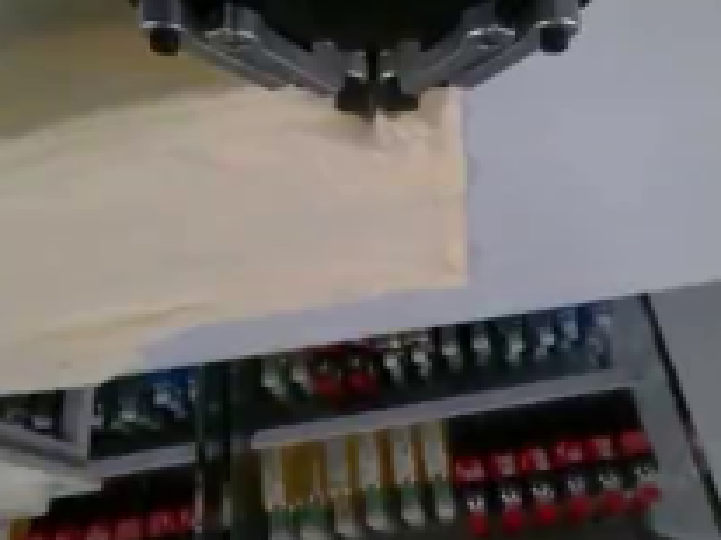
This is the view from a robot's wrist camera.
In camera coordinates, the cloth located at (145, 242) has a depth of 42.6 centimeters.
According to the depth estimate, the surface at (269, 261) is 46.6 centimeters from the camera.
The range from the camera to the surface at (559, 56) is 29.8 centimeters.
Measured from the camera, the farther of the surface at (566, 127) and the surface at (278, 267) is the surface at (278, 267).
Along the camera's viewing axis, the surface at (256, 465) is 134.3 centimeters out.
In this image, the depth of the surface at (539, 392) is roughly 125.5 centimeters.
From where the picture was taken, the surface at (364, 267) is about 48.9 centimeters away.
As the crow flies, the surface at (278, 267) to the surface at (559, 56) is 26.8 centimeters.
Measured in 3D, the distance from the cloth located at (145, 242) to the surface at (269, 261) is 9.0 centimeters.
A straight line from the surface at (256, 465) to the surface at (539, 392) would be 64.1 centimeters long.
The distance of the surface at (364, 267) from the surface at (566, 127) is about 20.4 centimeters.
